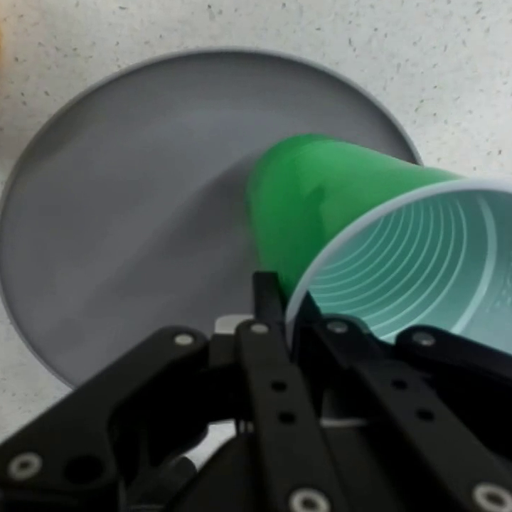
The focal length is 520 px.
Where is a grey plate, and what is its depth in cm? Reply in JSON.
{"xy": [126, 260], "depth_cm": 32.5}
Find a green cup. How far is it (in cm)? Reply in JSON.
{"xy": [413, 244], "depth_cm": 21.4}
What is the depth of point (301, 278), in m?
0.143
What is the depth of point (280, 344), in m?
0.114
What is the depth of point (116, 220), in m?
0.310
